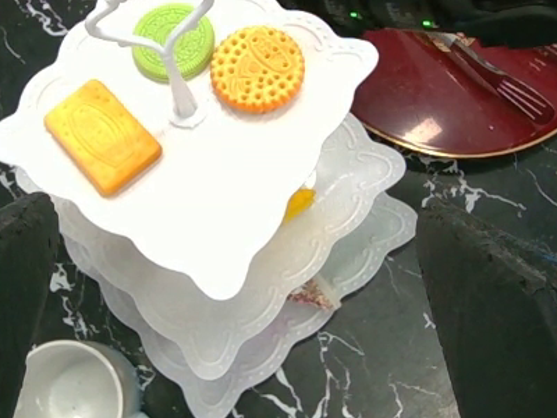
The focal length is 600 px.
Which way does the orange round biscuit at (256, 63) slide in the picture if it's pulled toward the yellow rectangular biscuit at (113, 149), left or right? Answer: left
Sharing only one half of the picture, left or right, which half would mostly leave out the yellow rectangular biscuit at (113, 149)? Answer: right
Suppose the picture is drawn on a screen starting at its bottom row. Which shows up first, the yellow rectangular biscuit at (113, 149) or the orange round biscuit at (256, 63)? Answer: the yellow rectangular biscuit
